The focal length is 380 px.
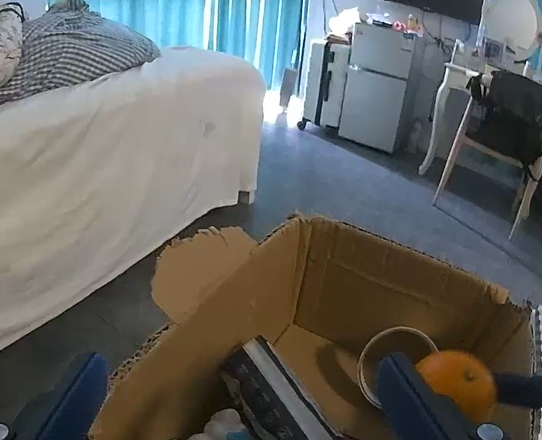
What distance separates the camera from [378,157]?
2.33 meters

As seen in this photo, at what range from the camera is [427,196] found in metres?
1.92

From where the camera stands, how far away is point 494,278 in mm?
1378

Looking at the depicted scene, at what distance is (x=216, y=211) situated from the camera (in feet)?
5.16

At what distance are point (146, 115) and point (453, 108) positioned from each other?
1754 mm

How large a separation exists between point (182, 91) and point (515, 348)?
1036 millimetres

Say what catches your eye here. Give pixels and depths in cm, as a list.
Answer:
- white bed [11,201]: 67.5 cm
- chair [501,140]: 147.4 cm
- orange [458,382]: 16.3 cm
- tape roll [391,342]: 36.7 cm
- open cardboard box [379,275]: 35.1 cm
- dark book [287,410]: 25.3 cm

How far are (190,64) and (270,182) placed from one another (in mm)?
790

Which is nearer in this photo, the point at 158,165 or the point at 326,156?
the point at 158,165

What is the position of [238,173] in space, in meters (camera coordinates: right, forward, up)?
(-0.120, 1.422, 0.175)

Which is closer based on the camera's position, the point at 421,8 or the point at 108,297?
the point at 108,297

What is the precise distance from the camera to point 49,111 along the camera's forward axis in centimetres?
75.3

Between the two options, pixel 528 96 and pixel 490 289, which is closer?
pixel 490 289

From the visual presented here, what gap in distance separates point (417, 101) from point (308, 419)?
2.57 meters

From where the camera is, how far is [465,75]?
173.3cm

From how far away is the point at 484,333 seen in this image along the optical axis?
1.025 feet

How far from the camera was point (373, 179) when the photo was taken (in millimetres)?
2019

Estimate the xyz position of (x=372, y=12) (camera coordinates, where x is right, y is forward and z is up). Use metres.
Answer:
(0.735, 2.324, 1.473)
